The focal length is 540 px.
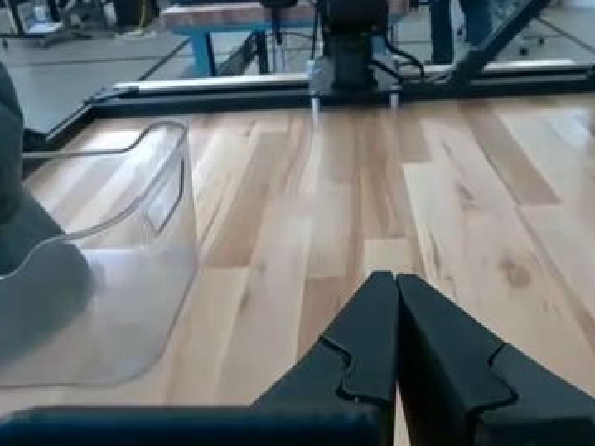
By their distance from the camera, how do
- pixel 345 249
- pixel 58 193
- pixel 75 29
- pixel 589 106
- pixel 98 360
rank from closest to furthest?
1. pixel 98 360
2. pixel 345 249
3. pixel 58 193
4. pixel 589 106
5. pixel 75 29

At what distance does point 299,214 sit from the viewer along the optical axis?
0.499 m

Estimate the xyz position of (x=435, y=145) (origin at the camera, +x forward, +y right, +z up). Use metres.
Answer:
(0.603, 0.159, 0.090)

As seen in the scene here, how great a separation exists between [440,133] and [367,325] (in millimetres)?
589

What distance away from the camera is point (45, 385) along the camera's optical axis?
35.5cm

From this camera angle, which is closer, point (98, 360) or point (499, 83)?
point (98, 360)

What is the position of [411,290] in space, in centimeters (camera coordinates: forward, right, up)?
(9.4, 2.1, -1.2)

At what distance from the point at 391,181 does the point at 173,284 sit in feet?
0.818

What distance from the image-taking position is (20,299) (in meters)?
0.369

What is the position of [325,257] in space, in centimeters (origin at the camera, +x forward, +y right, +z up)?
(43.4, 2.4, -2.8)

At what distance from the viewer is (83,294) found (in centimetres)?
41.9

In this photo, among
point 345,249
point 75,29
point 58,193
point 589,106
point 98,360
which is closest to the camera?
point 98,360

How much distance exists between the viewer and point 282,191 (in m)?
0.542

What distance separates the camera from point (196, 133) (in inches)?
27.96

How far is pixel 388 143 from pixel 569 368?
0.366 m

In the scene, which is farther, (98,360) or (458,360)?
(98,360)

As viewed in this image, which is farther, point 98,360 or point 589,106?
point 589,106

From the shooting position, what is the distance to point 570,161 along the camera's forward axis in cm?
52.9

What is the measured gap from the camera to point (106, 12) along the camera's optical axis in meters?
4.536

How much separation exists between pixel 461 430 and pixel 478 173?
1.640 ft

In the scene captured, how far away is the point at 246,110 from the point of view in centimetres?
77.9

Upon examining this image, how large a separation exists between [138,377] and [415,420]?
0.296 metres

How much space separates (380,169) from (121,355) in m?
0.314
